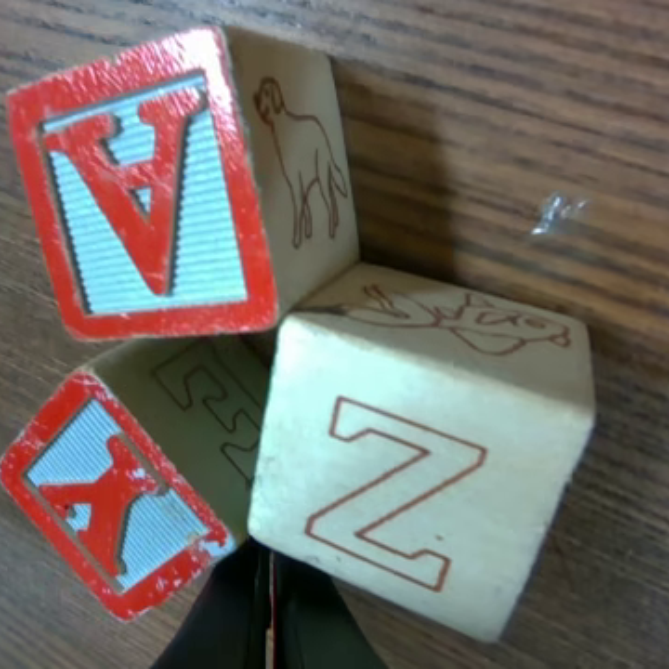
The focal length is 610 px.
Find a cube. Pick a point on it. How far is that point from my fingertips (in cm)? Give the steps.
Where the fingertips would meet: at (270, 554), depth: about 9.5 cm
Cube: at (432, 409), depth: about 5.6 cm
Forward = object depth - fingertip depth = 5.6 - 9.5 = -3.9 cm
Right of the fingertips: about 1.5 cm
Down from the fingertips: about -2.8 cm
Total distance = sqrt(forward^2 + right^2 + down^2) = sqrt((-3.9)^2 + 1.5^2 + (-2.8)^2) = 5.0 cm
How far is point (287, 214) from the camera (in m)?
0.063
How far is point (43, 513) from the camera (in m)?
0.086
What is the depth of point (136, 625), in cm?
13.3
